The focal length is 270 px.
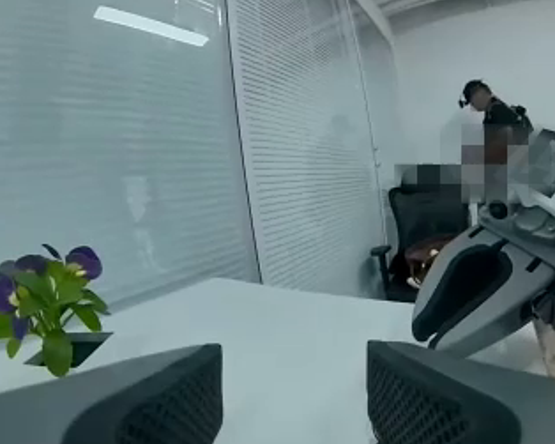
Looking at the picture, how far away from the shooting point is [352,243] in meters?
1.247

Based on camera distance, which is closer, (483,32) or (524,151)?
(524,151)

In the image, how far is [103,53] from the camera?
44.4cm

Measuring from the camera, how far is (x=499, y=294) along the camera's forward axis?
0.479 feet

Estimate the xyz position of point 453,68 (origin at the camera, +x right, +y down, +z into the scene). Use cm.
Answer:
(171.2, -152.5, 207.7)

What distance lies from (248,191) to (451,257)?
1.955ft

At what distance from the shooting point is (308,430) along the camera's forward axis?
17.2 cm

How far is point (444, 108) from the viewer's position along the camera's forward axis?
7.167ft

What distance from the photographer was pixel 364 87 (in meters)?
1.527

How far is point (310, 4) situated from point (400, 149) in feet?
4.737

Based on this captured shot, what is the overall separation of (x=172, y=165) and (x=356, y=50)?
4.980ft

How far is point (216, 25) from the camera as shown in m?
0.663

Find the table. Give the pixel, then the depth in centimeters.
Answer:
(285, 347), 29.6 centimeters

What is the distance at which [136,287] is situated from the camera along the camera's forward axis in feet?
1.663

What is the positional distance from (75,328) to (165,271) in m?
0.214

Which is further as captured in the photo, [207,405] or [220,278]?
[220,278]

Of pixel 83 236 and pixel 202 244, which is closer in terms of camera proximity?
pixel 83 236

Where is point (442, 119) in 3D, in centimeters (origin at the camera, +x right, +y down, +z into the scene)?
(159.4, -100.0, 220.7)
